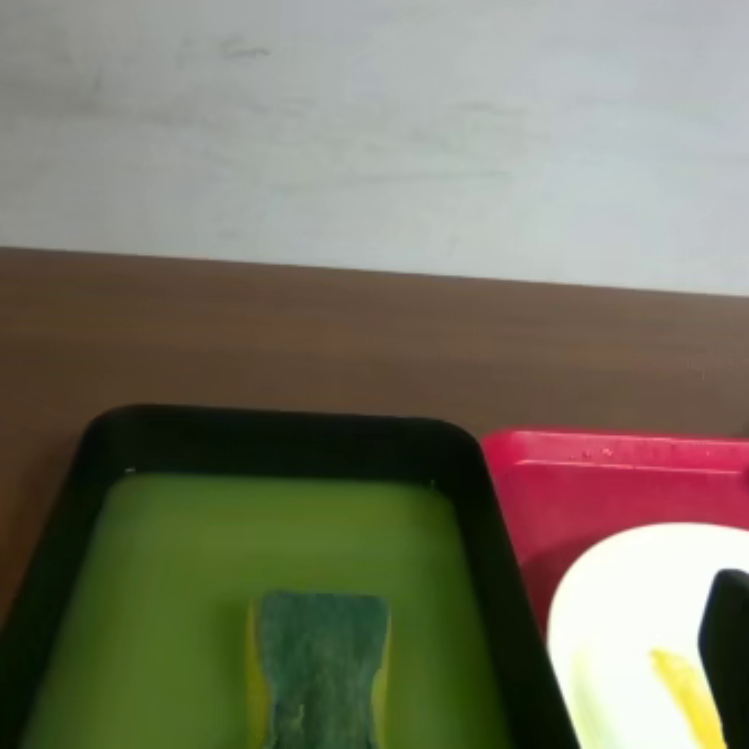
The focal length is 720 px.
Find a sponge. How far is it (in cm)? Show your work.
Position in the image: (318, 634)
Edge pixels: (247, 674), (385, 674)
Apparent span = 385 - 247 = 138 px
Physical span: about 4.8 cm
Depth = focal length * physical span / apparent span = 720 * 4.8 / 138 = 25.0 cm
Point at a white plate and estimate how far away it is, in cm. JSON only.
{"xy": [630, 598], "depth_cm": 31.8}
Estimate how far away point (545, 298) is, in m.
0.613
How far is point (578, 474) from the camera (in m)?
0.405
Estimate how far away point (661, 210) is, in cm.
61.7
